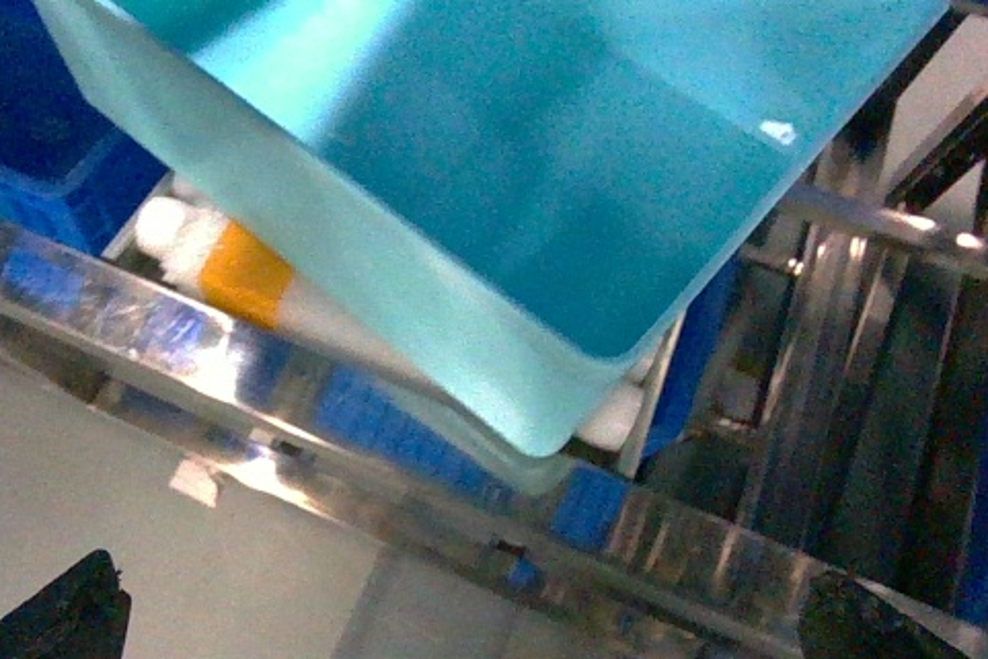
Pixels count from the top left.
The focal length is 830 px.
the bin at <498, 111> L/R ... Right.
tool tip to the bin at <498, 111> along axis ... 37.1 cm.
